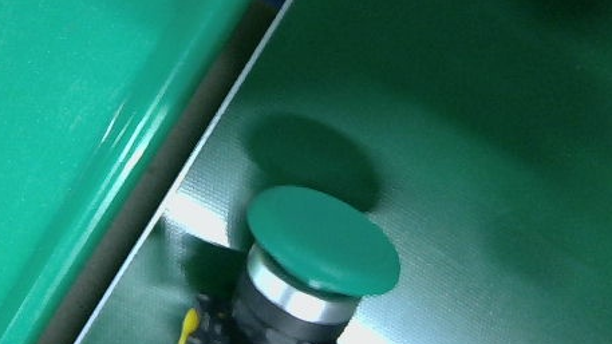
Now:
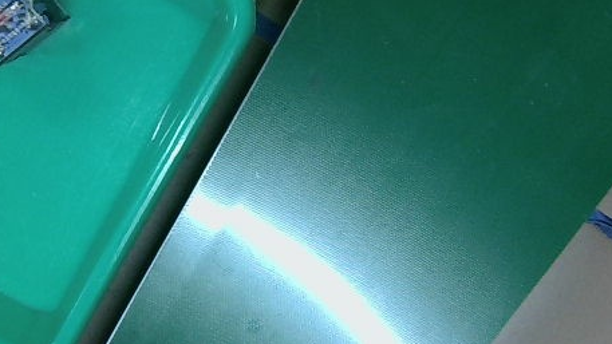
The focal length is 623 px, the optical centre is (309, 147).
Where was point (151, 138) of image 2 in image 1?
[101, 141]
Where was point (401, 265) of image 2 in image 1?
out of view
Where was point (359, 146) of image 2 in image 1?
[420, 158]
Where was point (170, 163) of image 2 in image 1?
[125, 178]
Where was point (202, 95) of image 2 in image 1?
[176, 77]
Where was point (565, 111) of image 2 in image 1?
out of view
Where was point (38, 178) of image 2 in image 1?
out of view
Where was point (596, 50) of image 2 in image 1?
out of view
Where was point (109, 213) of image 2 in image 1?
[36, 246]
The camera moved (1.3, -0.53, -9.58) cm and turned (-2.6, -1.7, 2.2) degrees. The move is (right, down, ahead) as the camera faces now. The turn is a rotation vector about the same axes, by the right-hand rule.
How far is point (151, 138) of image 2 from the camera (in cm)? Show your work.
Same point in image 1: (101, 141)
Lens distortion: small
With the camera's turn undone = (101, 141) rotated by (2.6, 1.7, -2.2) degrees = (121, 120)
Shift in x = 121 − 151 = -30 px
Pixels from centre = 121 − 309 = -188 px
Depth = (focal length × move right − pixels from centre × move ahead) / shift = (623 × 1.3 − (-188) × (-9.58)) / (-30) = (809.9 − 1801.04) / (-30) = -991.14 / (-30) = 33.0 cm
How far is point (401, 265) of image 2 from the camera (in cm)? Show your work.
Same point in image 1: out of view, so can't triangulate
Depth by eye ≈ 27.2 cm
